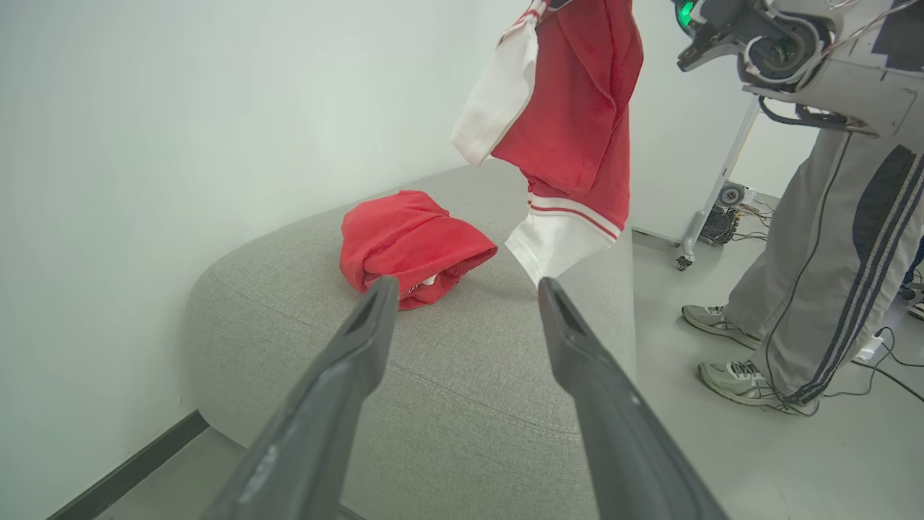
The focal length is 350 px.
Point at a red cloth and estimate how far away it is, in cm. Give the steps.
Location: (408, 243)
Endpoints: (353, 288), (447, 212)
Apparent span = √((447 − 353)² + (288 − 212)²) = 121 px
Actual span ≈ 12.4 cm
Depth = focal length × actual span / apparent span = 350 × 12.4 / 121 = 35.9 cm
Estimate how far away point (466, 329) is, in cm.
37.1
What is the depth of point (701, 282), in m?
1.439
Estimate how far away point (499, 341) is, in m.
0.365
